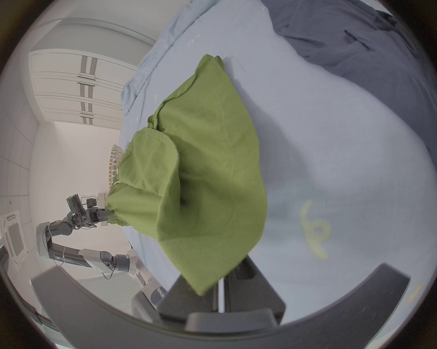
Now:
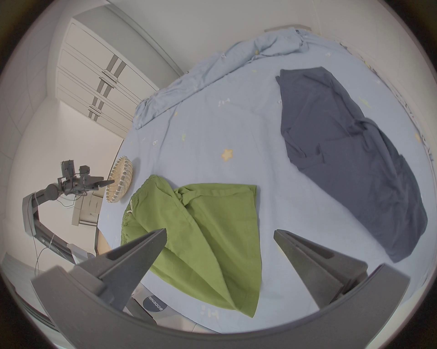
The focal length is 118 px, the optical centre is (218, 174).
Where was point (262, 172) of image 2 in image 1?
[257, 91]
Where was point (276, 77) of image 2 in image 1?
out of view
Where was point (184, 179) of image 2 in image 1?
hidden
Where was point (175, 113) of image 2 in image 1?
[151, 79]
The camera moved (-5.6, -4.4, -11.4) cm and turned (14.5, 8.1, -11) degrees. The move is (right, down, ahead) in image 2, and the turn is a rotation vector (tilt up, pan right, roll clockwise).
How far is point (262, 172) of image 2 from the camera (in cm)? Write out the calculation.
In image 1: (257, 91)
Lens distortion: too large to triangulate
Depth by eye ~ 24.2 cm
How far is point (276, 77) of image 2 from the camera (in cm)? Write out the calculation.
In image 1: out of view, so can't triangulate
Depth by eye ~ 31.3 cm
